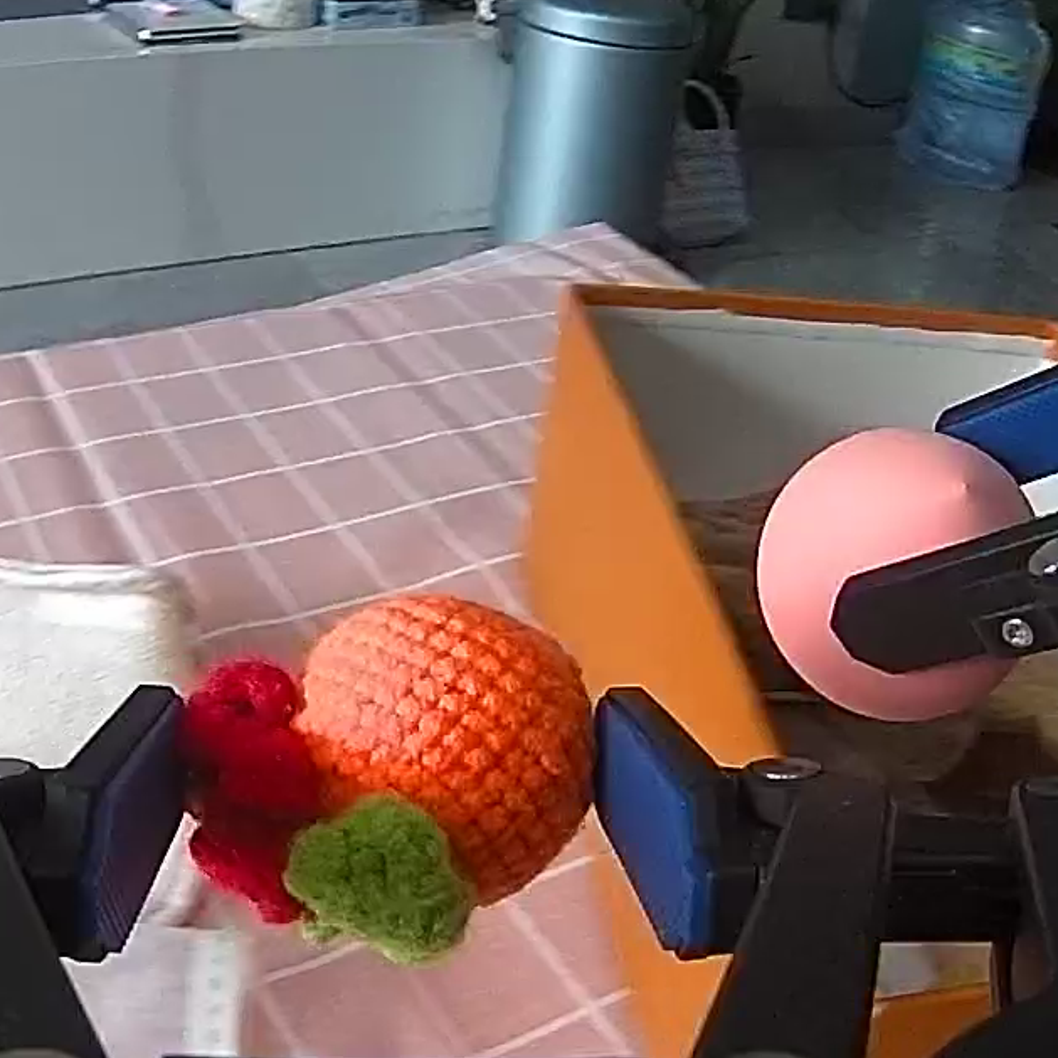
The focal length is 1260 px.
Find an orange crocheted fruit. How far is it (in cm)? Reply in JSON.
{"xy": [448, 703], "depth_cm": 13.7}
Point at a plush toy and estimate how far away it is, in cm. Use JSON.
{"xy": [382, 794], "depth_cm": 13.6}
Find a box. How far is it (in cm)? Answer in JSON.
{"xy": [682, 392], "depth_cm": 45.5}
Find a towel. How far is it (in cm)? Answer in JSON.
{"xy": [19, 658], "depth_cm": 37.8}
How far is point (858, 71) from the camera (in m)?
2.44
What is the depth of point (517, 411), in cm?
59.1
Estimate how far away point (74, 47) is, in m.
1.51
